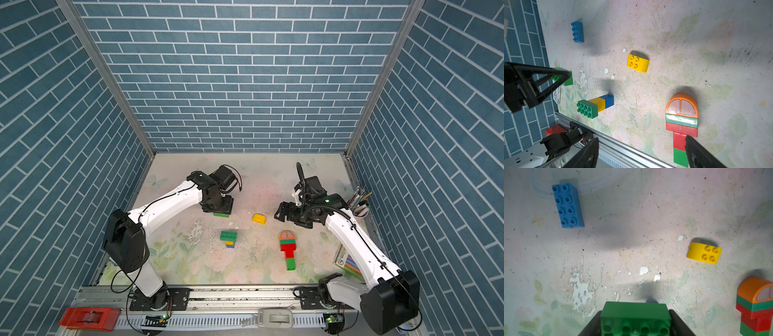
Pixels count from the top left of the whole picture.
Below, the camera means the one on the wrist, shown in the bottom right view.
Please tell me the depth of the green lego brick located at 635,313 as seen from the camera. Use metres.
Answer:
Maybe 0.078 metres.
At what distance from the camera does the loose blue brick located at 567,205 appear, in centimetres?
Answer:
Roughly 16.4 centimetres from the viewpoint.
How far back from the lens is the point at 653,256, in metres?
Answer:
Roughly 0.204 metres from the viewpoint.
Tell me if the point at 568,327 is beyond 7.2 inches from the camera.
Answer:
Yes.
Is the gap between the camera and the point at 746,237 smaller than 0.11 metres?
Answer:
No.
